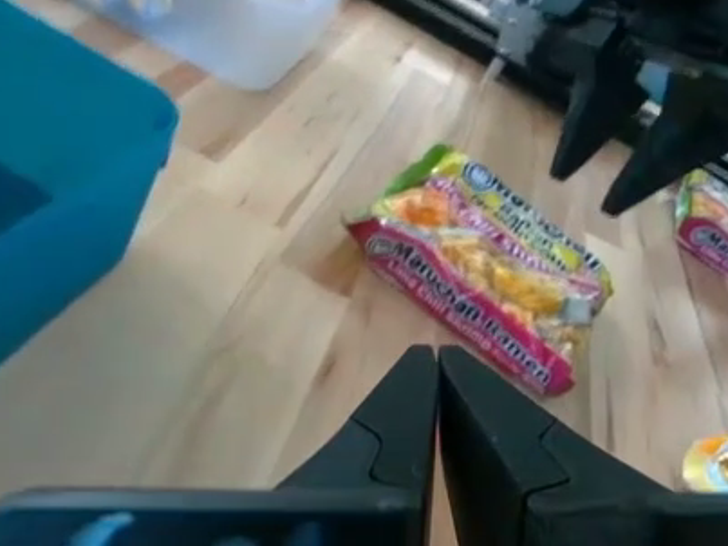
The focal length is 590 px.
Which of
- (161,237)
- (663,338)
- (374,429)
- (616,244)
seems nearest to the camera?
(374,429)

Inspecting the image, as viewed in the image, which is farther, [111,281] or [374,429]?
[111,281]

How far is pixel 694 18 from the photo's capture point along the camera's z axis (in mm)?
253

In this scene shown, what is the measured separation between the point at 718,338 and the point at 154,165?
367mm

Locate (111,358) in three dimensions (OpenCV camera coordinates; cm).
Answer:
(-8.8, 3.0, 20.6)

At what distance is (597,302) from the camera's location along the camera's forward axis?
0.996 feet

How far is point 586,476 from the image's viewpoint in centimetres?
6.0

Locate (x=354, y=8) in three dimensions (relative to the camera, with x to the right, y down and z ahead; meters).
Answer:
(-0.008, -0.239, 0.528)

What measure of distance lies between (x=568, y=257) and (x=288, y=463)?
0.20 m

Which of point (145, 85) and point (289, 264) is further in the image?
point (289, 264)

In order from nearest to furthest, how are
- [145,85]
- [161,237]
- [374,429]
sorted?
1. [374,429]
2. [145,85]
3. [161,237]

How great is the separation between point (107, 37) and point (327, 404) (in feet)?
0.83

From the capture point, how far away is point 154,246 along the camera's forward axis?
0.816 feet

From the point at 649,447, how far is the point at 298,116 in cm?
27.1

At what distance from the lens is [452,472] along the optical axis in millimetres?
89

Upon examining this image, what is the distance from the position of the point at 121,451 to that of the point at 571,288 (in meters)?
0.22

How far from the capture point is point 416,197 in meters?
0.30

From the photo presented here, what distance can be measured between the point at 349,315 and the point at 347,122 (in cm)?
16.7

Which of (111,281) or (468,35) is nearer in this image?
(111,281)

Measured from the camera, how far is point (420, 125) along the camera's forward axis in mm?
419

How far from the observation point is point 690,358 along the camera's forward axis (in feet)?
1.15

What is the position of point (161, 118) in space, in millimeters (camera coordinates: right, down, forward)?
(-71, -55, 209)

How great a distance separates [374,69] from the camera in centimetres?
45.5
